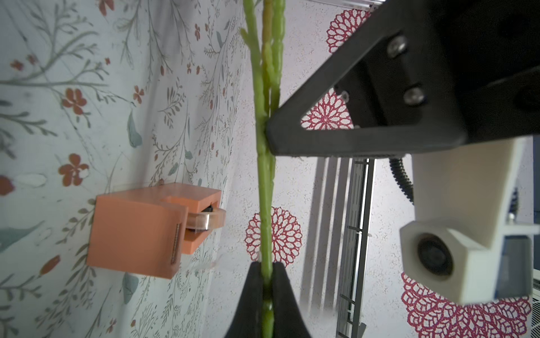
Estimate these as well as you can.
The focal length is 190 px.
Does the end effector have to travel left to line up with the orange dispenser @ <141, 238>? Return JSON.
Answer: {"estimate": true}
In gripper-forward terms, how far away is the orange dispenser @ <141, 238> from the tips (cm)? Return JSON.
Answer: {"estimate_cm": 2.7}
